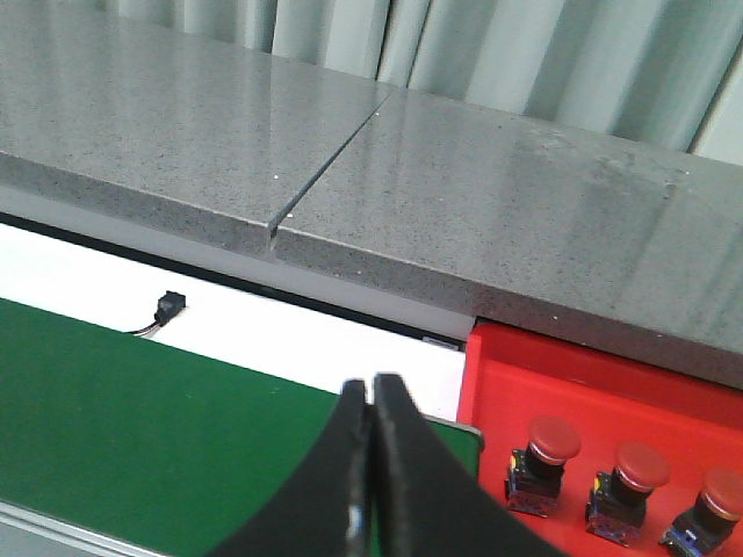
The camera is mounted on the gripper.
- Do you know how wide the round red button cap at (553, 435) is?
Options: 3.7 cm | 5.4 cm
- 3.7 cm
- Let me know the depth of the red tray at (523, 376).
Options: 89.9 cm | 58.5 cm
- 58.5 cm
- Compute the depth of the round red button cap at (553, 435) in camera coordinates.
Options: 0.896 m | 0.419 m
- 0.419 m
